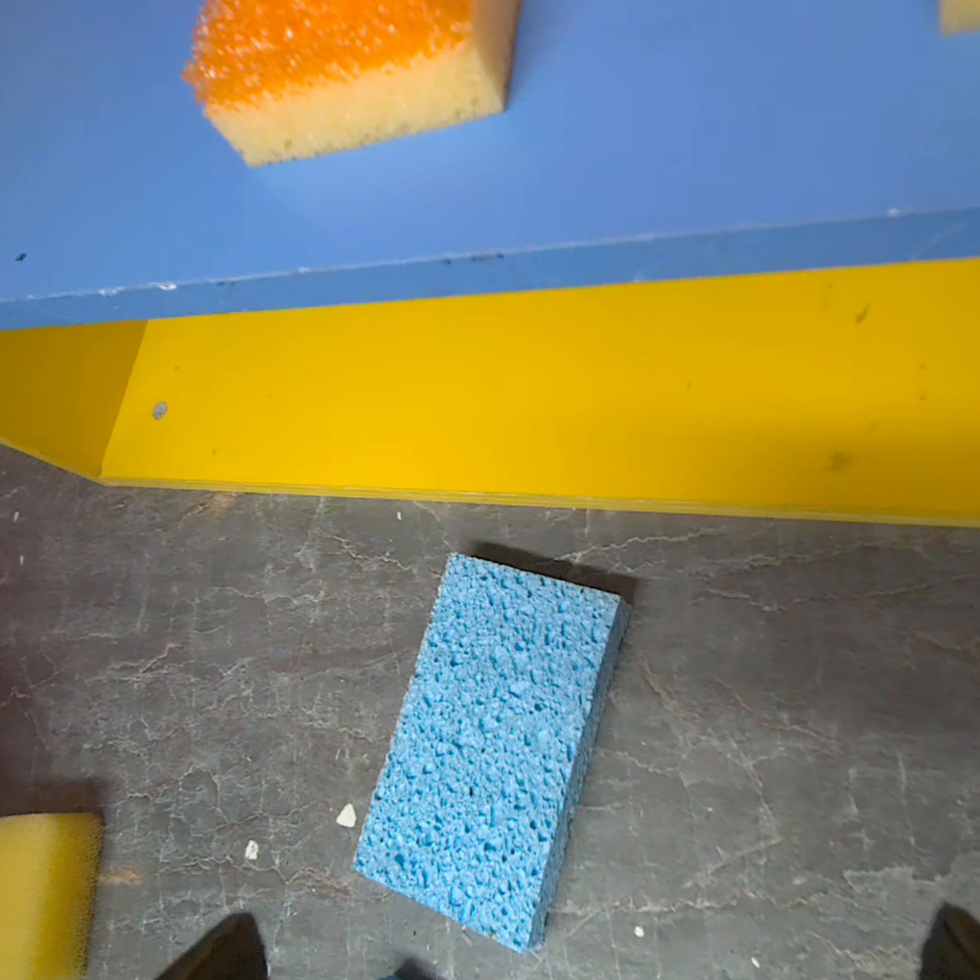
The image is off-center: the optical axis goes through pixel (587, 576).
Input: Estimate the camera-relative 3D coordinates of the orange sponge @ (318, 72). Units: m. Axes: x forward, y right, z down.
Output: (0.141, -0.055, -0.098)
